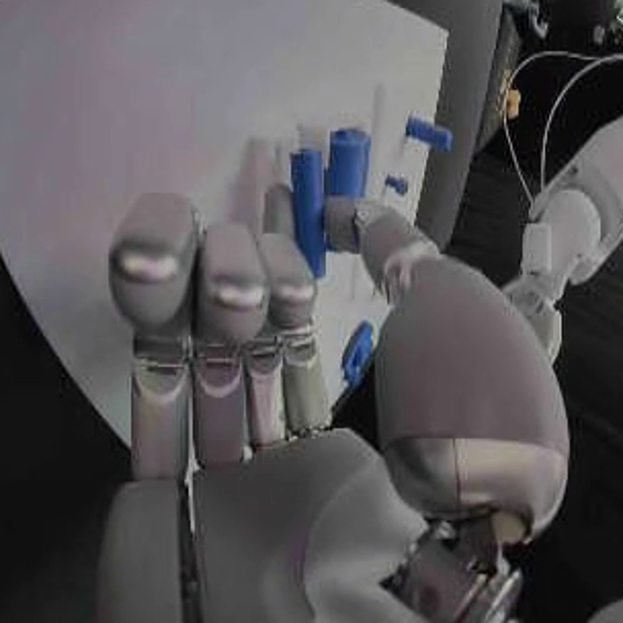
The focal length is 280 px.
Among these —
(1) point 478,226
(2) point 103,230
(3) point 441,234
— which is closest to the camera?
(2) point 103,230

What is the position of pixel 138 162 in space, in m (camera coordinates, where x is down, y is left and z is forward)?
(-0.043, 0.066, 0.086)

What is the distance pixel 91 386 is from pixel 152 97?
0.336ft

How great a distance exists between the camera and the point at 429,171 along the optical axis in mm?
350

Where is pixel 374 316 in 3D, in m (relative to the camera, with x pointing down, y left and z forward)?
(0.006, -0.087, 0.380)

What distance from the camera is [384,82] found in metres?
0.176

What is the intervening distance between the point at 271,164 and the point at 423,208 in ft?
1.069

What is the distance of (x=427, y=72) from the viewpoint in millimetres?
221

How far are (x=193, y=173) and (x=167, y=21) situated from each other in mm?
51

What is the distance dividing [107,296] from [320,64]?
14.1cm

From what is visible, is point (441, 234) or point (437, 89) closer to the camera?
point (437, 89)

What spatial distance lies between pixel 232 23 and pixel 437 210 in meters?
0.475

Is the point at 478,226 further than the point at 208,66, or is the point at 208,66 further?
the point at 478,226

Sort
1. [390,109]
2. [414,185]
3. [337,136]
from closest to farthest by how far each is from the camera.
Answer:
[337,136]
[390,109]
[414,185]

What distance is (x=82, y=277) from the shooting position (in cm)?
8.6

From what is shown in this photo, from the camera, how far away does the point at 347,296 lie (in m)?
0.279

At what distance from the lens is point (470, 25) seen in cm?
26.6

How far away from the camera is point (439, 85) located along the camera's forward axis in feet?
0.846

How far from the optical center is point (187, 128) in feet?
0.311

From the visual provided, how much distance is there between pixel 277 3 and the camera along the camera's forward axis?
92 mm

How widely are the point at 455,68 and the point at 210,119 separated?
1.190ft

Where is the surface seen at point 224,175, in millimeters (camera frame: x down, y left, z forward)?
(-50, 41, 118)

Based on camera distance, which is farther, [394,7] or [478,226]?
[478,226]
